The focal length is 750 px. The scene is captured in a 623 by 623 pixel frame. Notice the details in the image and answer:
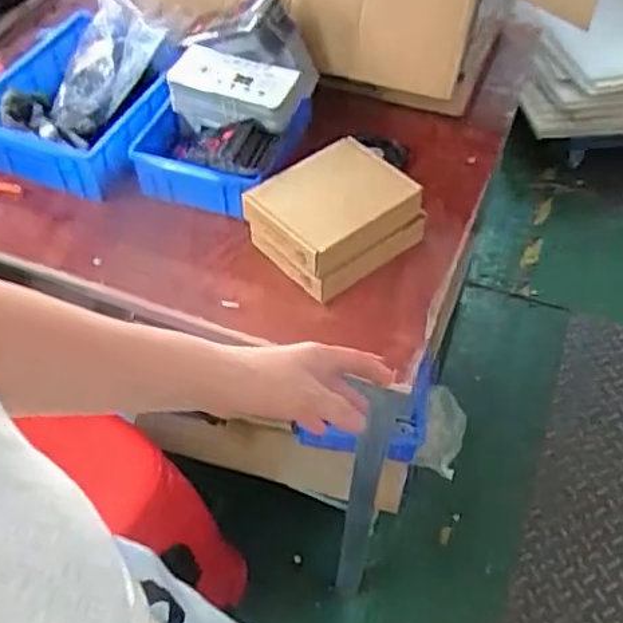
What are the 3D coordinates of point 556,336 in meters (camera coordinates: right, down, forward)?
(0.557, 0.058, 1.689)

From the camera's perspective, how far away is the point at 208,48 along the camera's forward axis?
950mm

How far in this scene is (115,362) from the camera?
483 millimetres

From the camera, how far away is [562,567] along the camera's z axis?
4.452 feet

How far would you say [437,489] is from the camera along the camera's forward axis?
4.896 ft

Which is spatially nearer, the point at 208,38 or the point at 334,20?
the point at 208,38

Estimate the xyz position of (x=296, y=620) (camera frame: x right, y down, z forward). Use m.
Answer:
(-0.025, 0.531, 1.301)

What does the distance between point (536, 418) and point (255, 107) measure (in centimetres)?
99.9

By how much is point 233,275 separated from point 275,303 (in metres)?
0.066

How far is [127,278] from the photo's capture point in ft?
2.983

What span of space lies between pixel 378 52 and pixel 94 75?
0.414 m

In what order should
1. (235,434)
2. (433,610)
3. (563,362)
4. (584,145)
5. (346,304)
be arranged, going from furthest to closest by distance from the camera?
1. (584,145)
2. (563,362)
3. (433,610)
4. (235,434)
5. (346,304)

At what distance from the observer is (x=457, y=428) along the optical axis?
1.321 m

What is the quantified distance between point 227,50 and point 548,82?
44.02 inches

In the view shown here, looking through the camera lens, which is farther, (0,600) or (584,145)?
(584,145)

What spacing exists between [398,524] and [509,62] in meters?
0.864

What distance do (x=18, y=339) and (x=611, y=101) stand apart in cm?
172.5

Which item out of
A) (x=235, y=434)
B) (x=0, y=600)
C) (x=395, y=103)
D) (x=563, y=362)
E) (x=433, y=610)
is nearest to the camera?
(x=0, y=600)

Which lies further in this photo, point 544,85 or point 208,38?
point 544,85

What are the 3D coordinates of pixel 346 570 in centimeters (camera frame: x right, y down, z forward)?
(6.1, 44.7, 130.7)

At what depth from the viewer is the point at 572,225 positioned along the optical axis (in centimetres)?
202.9

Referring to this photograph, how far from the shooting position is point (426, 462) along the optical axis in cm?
124.6

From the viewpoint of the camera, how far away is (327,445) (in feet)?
3.978
